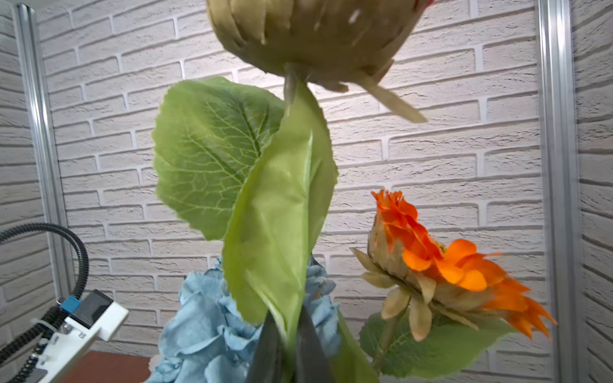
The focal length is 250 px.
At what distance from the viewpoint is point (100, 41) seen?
2.020ft

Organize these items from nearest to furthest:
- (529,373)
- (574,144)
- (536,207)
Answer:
1. (574,144)
2. (536,207)
3. (529,373)

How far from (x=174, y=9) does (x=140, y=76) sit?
0.590 ft

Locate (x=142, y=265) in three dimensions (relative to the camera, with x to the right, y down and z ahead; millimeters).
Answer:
(-464, 195, 699)

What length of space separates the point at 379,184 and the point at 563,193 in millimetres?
302

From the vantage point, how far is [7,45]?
60.4cm

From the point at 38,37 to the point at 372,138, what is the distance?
0.970 metres

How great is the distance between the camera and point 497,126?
50.8cm

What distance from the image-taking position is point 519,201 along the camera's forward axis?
1.716 ft

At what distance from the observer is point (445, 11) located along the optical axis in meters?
0.489

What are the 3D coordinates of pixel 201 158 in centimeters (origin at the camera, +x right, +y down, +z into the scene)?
(-4.3, -1.3, 10.1)

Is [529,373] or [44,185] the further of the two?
[44,185]

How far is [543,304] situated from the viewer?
54.2 cm

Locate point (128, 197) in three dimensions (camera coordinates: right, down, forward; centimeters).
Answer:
(-49.7, 1.6, 67.7)

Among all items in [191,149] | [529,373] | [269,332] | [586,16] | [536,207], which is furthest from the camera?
[529,373]

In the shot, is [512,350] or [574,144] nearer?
[574,144]

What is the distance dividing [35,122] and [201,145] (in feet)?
3.072

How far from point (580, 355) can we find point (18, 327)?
124.5cm

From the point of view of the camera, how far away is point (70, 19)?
62.2 cm

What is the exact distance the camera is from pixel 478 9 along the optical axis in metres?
0.482

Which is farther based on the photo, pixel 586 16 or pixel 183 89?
pixel 586 16

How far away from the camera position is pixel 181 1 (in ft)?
1.838

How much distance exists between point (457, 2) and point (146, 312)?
1.018m
